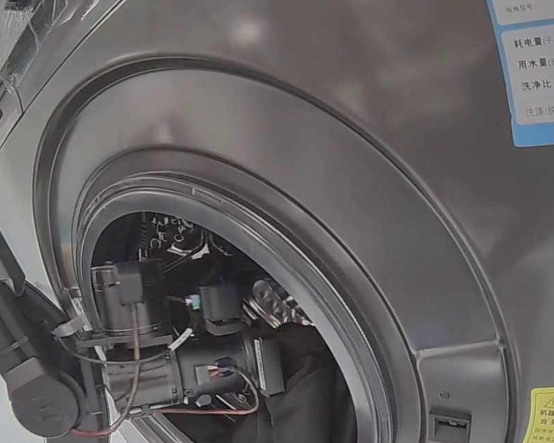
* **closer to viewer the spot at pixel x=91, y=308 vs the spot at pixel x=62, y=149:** The spot at pixel x=62, y=149.
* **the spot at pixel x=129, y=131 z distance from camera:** 211 millimeters.
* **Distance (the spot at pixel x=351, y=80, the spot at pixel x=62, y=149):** 231 millimeters.
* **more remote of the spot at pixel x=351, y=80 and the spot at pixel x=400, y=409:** The spot at pixel x=400, y=409.
